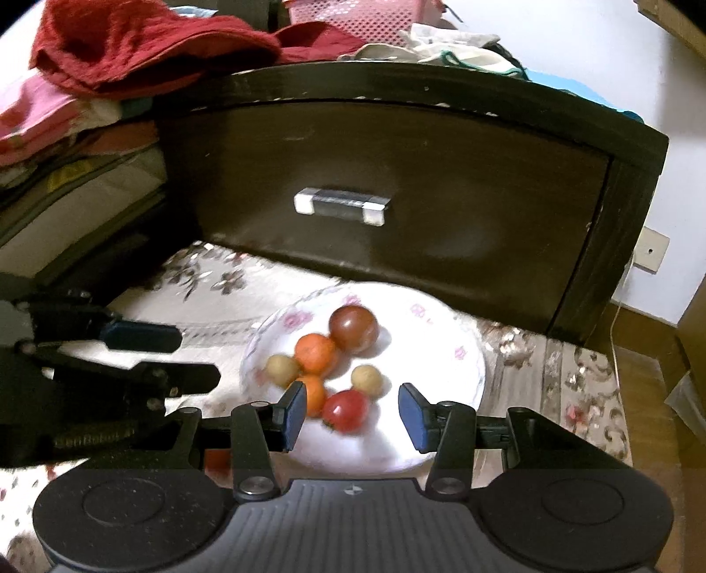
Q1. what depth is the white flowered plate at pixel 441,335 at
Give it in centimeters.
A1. The depth is 26.7 cm.

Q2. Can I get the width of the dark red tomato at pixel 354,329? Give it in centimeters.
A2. Just about 3.7 cm.

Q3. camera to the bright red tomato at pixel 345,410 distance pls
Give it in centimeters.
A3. Approximately 20.7 cm.

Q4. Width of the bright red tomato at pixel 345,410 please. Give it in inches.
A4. Somewhere near 1.1 in.

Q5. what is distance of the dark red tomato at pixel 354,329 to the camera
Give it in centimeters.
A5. The depth is 25.2 cm.

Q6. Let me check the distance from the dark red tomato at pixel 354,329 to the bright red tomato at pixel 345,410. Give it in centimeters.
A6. 6.9 cm or so.

